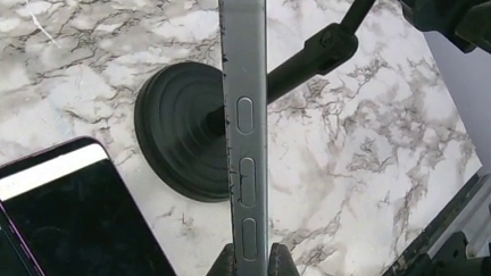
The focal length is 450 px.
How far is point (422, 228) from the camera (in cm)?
54.3
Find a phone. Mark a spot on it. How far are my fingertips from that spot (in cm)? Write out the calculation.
Where the fingertips would meet: at (258, 254), depth ≈ 14.9 cm
Phone: at (68, 206), depth ≈ 26.3 cm
Ahead = object depth - fingertip depth = 26.3 - 14.9 = 11.4 cm
Right of the fingertips ≈ -11.8 cm
Down from the fingertips ≈ -1.4 cm
Distance = √(ahead² + right² + down²) = √(11.4² + (-11.8)² + (-1.4)²) = 16.5 cm
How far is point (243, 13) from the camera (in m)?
0.070
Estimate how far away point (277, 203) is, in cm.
39.2
